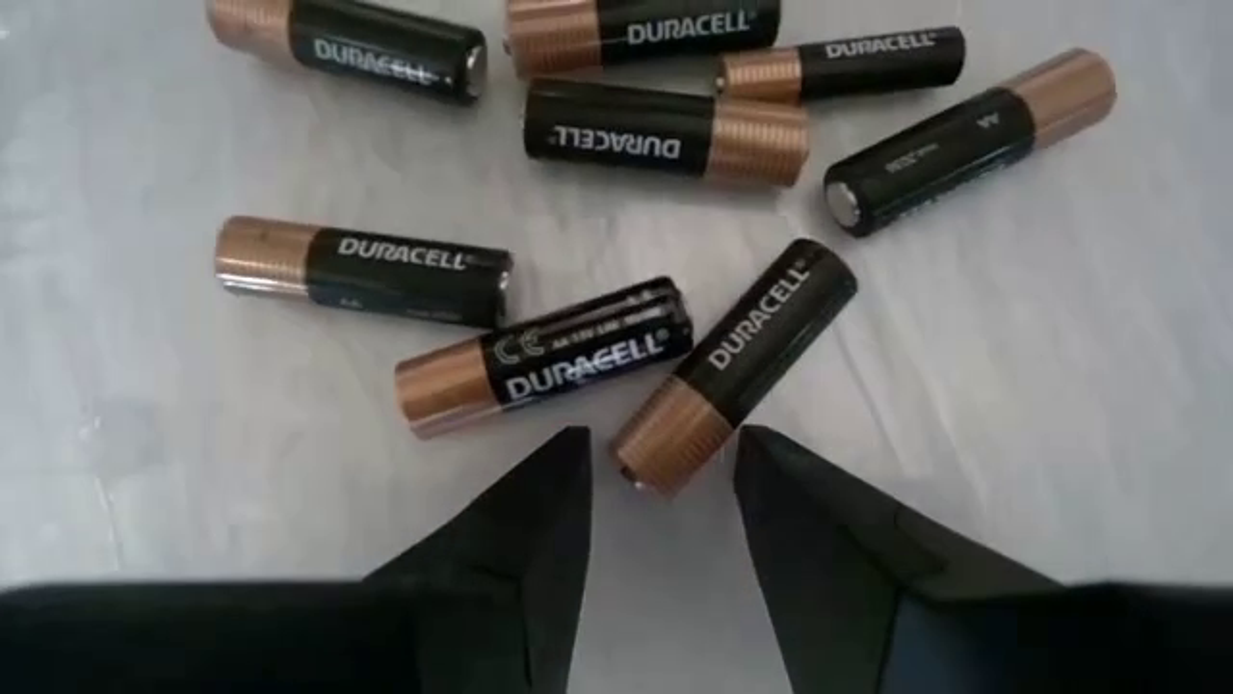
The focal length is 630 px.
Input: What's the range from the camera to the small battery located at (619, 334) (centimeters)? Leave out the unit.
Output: 9.4
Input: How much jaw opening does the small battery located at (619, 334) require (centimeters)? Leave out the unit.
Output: 1.2
